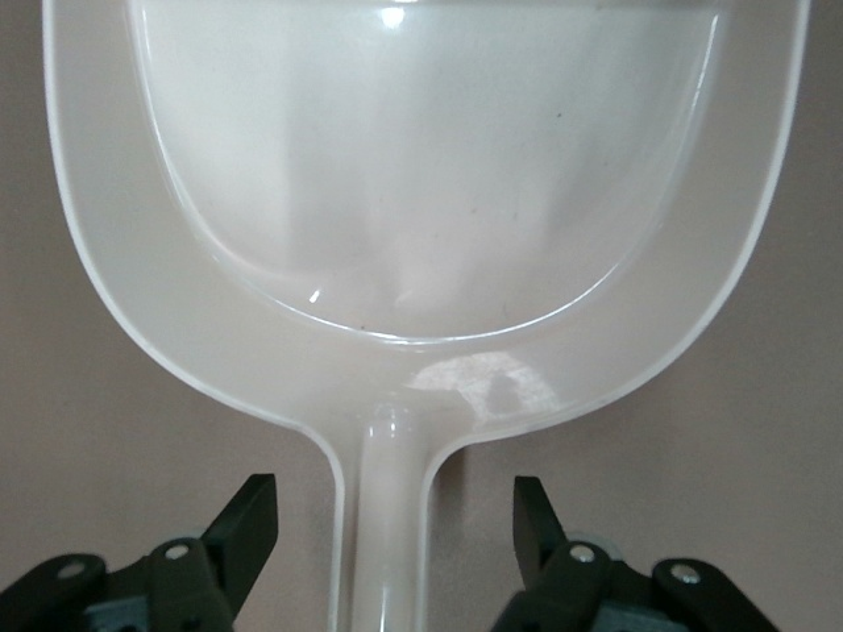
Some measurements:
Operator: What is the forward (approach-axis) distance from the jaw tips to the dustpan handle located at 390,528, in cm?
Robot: 1.6 cm
